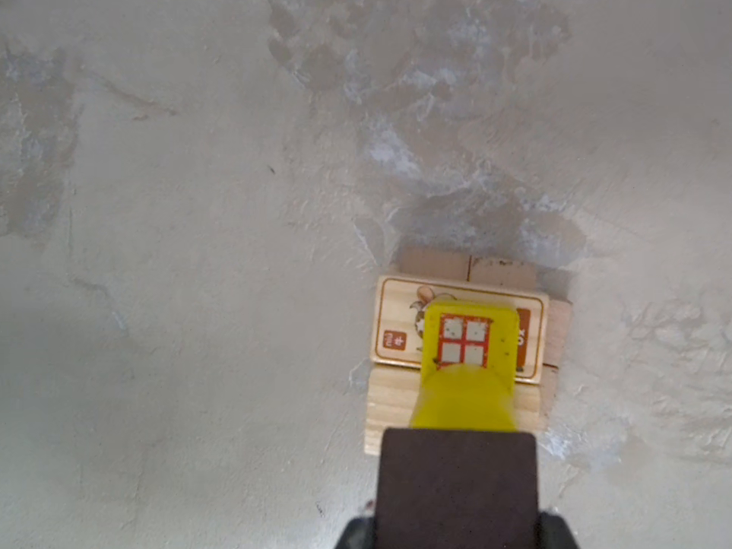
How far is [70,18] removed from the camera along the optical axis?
24.9 centimetres

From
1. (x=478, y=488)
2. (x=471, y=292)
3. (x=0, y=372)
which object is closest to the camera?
(x=478, y=488)

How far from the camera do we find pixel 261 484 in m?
0.240

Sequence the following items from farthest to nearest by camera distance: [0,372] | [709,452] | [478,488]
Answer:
[0,372]
[709,452]
[478,488]

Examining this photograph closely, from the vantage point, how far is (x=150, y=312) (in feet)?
0.812

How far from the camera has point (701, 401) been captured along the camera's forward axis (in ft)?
0.644

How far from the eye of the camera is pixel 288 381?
0.235m

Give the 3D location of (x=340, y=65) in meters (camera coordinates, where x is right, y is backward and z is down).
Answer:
(-0.009, -0.223, -0.084)

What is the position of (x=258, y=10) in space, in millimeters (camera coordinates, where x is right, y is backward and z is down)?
(-44, -230, -107)

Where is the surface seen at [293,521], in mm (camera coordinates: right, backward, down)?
(-29, -238, 101)

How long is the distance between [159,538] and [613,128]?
0.853 feet

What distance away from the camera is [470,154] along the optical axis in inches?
8.38

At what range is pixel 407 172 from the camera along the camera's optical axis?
219 mm

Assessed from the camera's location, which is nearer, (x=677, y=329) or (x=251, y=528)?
(x=677, y=329)

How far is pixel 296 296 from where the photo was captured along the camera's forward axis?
23.3 cm

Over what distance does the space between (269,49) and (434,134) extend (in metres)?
0.079

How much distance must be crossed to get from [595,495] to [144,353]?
0.672 feet

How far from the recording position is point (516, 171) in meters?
0.209

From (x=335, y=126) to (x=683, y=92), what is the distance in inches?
5.78

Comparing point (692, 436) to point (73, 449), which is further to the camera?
point (73, 449)

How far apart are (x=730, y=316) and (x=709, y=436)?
4.8 cm

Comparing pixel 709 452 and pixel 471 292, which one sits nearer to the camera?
pixel 471 292

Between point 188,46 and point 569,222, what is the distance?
0.588 ft
